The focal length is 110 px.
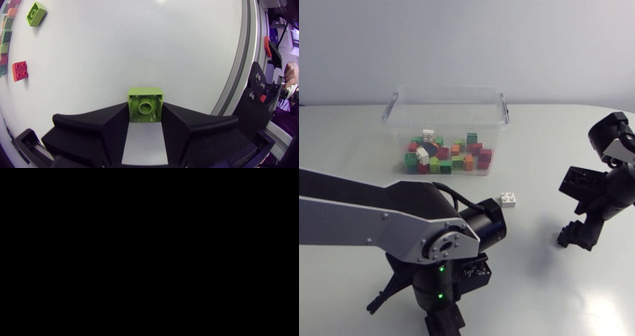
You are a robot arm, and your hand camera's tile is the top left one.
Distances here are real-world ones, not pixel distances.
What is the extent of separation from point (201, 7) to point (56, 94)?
241mm

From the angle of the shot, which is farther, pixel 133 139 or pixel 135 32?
pixel 133 139

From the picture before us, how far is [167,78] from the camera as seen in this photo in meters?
0.123

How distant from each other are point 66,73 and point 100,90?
53mm

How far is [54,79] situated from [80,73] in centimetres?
5.2

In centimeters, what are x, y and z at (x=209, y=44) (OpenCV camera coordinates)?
(8.6, -4.3, 11.8)

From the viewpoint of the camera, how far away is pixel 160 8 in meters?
0.105

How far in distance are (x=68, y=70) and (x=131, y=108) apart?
0.308ft

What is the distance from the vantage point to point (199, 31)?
11.4 cm

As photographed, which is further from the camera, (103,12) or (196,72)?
(196,72)

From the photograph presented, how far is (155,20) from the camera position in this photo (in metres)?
0.108

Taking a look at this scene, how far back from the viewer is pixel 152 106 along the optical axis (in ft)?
0.328

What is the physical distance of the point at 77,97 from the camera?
0.119 meters

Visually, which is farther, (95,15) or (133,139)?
(133,139)

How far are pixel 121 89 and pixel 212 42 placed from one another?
13.5 centimetres

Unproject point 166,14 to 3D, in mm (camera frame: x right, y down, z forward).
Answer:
(25, -72, 107)

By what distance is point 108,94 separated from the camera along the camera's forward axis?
4.76 inches

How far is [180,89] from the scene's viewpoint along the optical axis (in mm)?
128

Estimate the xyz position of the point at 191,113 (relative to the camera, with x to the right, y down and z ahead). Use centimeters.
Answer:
(3.0, 2.4, 6.1)

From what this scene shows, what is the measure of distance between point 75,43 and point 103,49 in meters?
0.040

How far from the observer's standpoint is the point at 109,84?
119 mm
